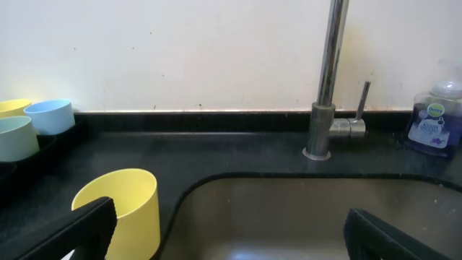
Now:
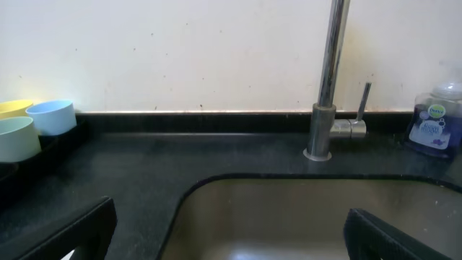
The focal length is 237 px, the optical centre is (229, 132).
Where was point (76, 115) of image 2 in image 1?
[75, 114]
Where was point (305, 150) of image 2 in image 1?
[304, 149]
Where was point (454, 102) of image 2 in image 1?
[453, 101]
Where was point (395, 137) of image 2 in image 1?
[395, 136]
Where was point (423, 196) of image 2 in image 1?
[422, 195]
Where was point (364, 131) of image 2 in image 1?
[363, 130]
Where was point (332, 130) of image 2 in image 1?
[331, 129]
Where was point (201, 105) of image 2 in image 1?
[200, 105]
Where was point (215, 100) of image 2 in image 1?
[214, 99]
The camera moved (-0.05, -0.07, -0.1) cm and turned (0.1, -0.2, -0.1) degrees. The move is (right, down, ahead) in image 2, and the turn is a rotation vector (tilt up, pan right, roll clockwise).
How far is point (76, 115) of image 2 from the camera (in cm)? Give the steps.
Match in image 1: (75, 114)
Lens distortion: small
With the camera's turn undone = (75, 114) rotated by (-0.1, 0.2, 0.1) degrees = (76, 114)
Disparity in y = 114 - 115 = -1 px, too small to triangulate
Estimated depth ~ 52.7 cm
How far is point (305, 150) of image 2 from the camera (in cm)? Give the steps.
Match in image 1: (304, 149)
Lens distortion: small
With the camera's turn undone = (304, 149) rotated by (-0.1, 0.2, 0.1) degrees = (305, 150)
Disparity in x = 305 - 305 = 0 px, too small to triangulate
Estimated depth ~ 44.5 cm
